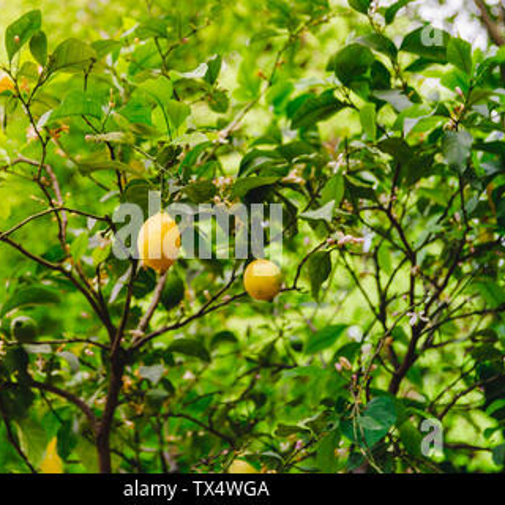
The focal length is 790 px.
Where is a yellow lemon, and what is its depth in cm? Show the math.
Location: (158, 242)
Opposite edges: (157, 270), (161, 212)
Size in the image = sqrt((161 - 157)^2 + (270 - 212)^2) = 58 px
Actual size ≈ 8.2 cm
Distance from the camera = focal length * actual size / size in the image = 790 * 8.2 / 58 = 111.7 cm
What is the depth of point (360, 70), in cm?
135.0
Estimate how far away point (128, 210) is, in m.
1.180
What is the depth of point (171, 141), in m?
1.109
